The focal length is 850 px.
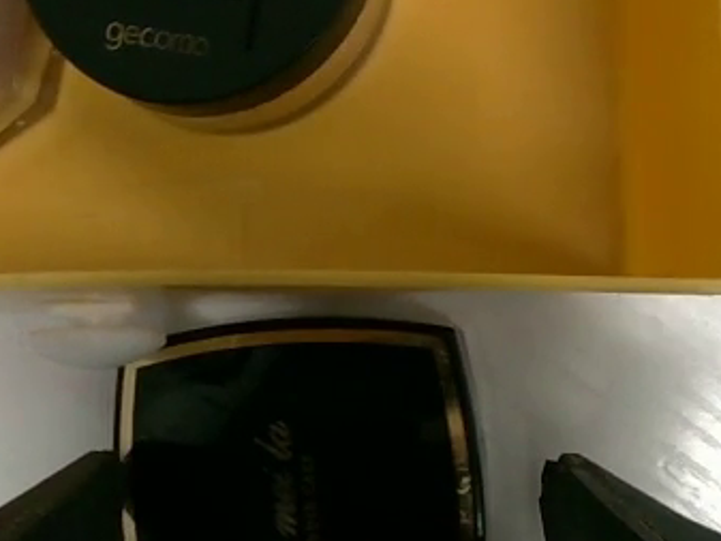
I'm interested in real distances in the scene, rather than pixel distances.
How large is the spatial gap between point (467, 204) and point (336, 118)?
0.098 ft

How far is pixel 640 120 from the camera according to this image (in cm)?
14.7

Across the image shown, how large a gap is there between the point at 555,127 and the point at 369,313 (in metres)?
0.048

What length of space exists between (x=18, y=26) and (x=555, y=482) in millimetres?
129

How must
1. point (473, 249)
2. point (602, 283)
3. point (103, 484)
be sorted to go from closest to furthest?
point (602, 283) < point (103, 484) < point (473, 249)

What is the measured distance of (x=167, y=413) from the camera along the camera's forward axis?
0.148 metres

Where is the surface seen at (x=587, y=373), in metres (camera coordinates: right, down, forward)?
(0.041, 0.019, 0.154)

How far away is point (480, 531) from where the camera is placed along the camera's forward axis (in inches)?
5.53

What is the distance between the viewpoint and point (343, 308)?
0.526 ft

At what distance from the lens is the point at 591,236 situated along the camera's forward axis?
6.08 inches

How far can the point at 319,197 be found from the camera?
16.3cm

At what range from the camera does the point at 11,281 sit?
0.390 feet

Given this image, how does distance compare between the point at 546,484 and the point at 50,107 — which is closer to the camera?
the point at 546,484

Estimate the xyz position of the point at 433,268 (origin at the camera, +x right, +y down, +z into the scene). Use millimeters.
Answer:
(14, 0, 159)

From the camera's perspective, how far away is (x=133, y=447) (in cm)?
14.9

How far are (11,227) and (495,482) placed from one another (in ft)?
0.361

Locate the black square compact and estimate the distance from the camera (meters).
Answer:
(300, 503), 0.142 meters

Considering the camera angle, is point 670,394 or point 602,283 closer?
point 602,283
